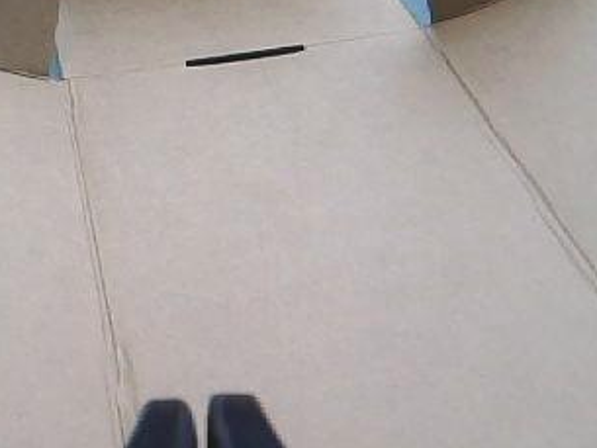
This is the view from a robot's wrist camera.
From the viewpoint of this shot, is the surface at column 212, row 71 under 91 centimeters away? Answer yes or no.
yes
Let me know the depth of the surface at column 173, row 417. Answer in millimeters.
Estimated at 108 millimeters.
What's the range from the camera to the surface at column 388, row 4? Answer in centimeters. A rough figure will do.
Maybe 52 centimeters.
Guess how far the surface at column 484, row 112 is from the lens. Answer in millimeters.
It's roughly 457 millimeters from the lens.
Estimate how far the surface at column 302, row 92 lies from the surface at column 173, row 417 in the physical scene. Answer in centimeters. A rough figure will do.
Looks like 37 centimeters.
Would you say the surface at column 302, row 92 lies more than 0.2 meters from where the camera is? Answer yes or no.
yes
